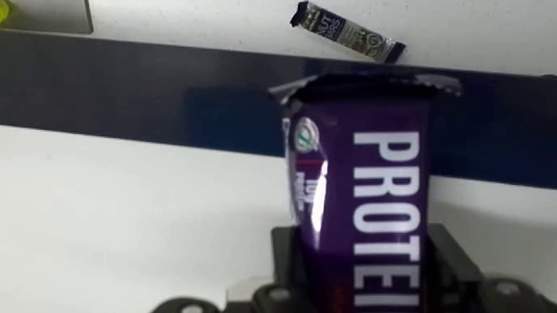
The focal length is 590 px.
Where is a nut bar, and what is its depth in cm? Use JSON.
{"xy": [347, 31], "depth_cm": 84.6}
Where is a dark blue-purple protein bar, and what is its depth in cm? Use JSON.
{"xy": [363, 182], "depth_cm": 14.6}
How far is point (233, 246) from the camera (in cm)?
22.9
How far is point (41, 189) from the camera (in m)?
0.23
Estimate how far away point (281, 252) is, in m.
0.15
